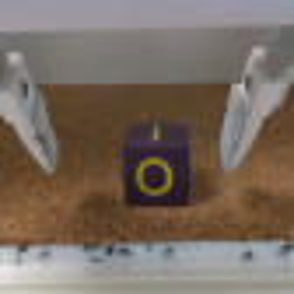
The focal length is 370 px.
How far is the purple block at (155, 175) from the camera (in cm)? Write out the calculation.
Physical span ~ 4.2 cm
Endpoints: (155, 124), (155, 204)
Span in the image = 204 - 124 = 80 px
Depth = focal length * physical span / span in the image = 370 * 4.2 / 80 = 19.4 cm
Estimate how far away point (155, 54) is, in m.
0.418
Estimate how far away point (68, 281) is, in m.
0.167
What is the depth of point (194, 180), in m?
0.227
